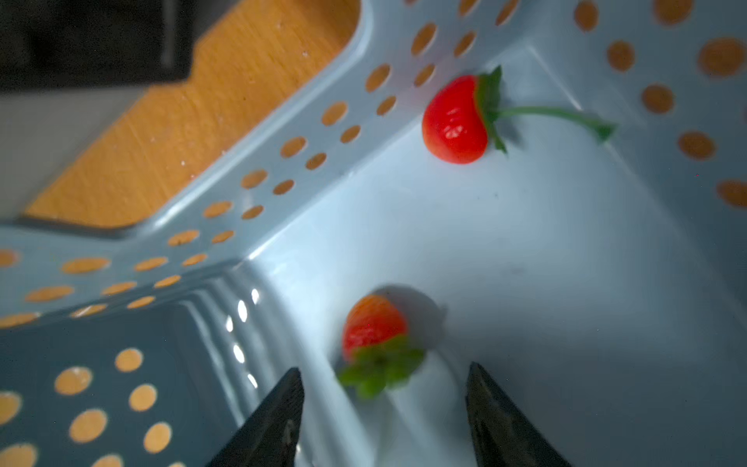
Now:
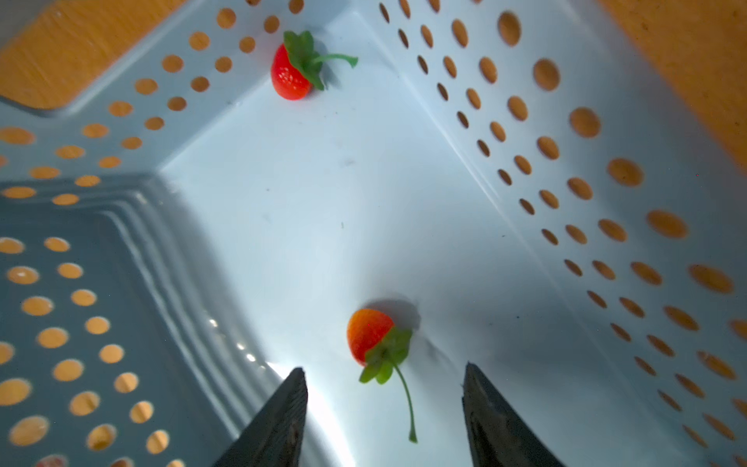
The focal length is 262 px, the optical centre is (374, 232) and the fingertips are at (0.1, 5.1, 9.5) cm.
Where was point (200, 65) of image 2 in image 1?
[324, 141]
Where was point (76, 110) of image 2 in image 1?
[163, 223]
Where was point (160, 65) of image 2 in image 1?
[277, 152]
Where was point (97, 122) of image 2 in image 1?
[186, 228]
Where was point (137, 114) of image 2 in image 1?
[235, 209]
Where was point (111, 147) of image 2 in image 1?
[199, 246]
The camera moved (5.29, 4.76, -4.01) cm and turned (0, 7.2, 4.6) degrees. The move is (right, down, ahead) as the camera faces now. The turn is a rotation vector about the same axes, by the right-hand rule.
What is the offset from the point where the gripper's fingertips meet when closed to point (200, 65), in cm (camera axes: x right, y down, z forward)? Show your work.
Match in image 1: (324, 141)
Lens distortion: small
Corrected for the turn = (324, 141) rotated by (0, -7.2, -4.6) degrees = (281, 144)
Parallax in x = 281 − 200 = 81 px
Pixels from centre = 281 − 374 = -93 px
Depth = (focal length × move right − pixels from centre × move ahead) / parallax = (262 × 5.29 − (-93) × (-4.01)) / 81 = (1385.98 − 372.93) / 81 = 1013.05 / 81 = 12.5 cm
Right of the camera ≈ -8.3 cm
Down from the camera ≈ -7.4 cm
From the fingertips = (right, down, depth) − fingertips = (-8.3, -7.4, 12.5) − (0.1, 5.1, 9.5) = (-8.4, -12.5, 3.0) cm
Between the fingers? no
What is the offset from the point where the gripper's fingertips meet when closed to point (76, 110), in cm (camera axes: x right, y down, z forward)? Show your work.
Match in image 1: (163, 223)
Lens distortion: small
Corrected for the turn = (163, 223) rotated by (0, -7.2, -4.6) degrees = (102, 242)
Parallax in y = 242 − 110 = 132 px
Pixels from centre = 242 − 232 = 10 px
Depth = (focal length × move down − pixels from centre × move ahead) / parallax = (262 × 4.76 − 10 × (-4.01)) / 132 = (1247.12 − (-40.1)) / 132 = 1287.22 / 132 = 9.8 cm
Right of the camera ≈ -11.2 cm
Down from the camera ≈ -4.2 cm
From the fingertips = (right, down, depth) − fingertips = (-11.2, -4.2, 9.8) − (0.1, 5.1, 9.5) = (-11.3, -9.3, 0.3) cm
Between the fingers? no
